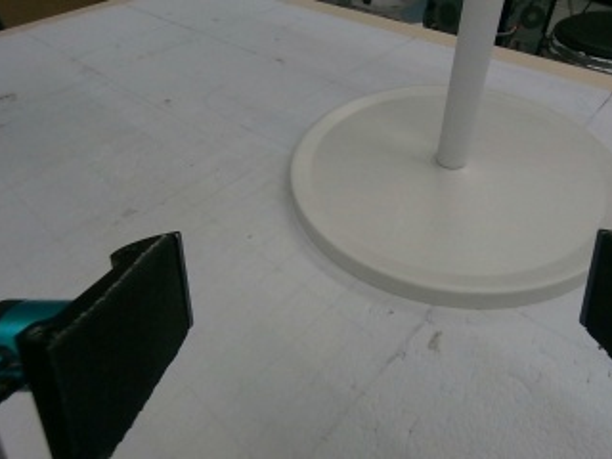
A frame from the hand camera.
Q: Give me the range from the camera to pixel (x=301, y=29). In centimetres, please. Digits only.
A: 47.4
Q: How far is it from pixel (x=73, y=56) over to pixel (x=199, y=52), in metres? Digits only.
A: 0.138
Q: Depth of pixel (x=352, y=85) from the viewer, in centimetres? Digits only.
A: 36.8
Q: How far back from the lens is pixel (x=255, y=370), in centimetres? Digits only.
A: 18.6
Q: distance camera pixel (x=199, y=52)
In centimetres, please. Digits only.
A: 44.7
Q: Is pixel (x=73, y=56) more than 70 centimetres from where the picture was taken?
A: no
